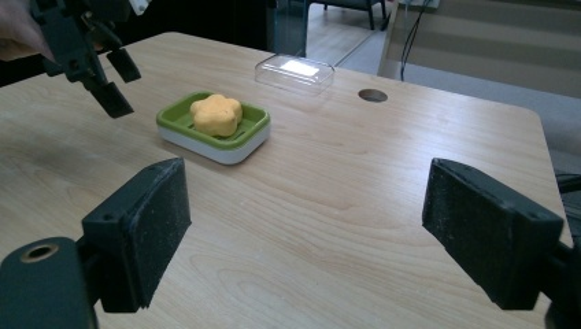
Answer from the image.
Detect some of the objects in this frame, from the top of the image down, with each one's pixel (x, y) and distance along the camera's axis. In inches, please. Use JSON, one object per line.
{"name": "clear plastic container", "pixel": [291, 73], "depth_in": 20.1}
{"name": "yellow flower-shaped soap", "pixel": [221, 115], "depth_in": 14.4}
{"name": "green and white soap dish", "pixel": [174, 122], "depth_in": 14.2}

